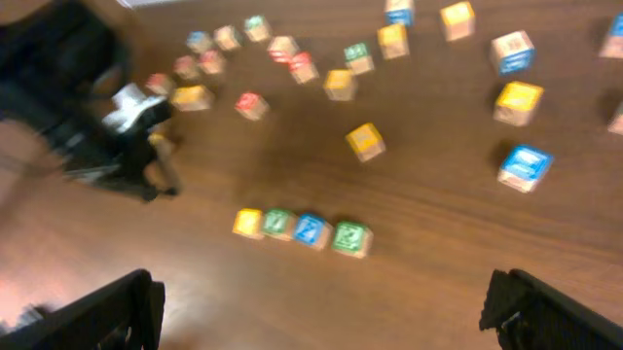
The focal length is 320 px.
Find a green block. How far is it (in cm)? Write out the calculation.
Location: (348, 239)
Endpoints: (346, 252), (352, 223)
Span in the image = √((352 − 346)² + (252 − 223)²) = 30 px
Physical span ≈ 3.3 cm
Depth = focal length × physical span ÷ span in the image = 320 × 3.3 ÷ 30 = 35.2 cm
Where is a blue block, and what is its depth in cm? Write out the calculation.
Location: (310, 225)
Endpoints: (303, 242), (314, 216)
Span in the image = √((314 − 303)² + (242 − 216)²) = 28 px
Physical span ≈ 3.3 cm
Depth = focal length × physical span ÷ span in the image = 320 × 3.3 ÷ 28 = 37.7 cm
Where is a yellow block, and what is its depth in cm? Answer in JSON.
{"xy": [520, 95], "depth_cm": 34.7}
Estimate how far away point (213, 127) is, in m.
0.57
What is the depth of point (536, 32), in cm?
40.7
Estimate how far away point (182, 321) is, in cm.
42.6
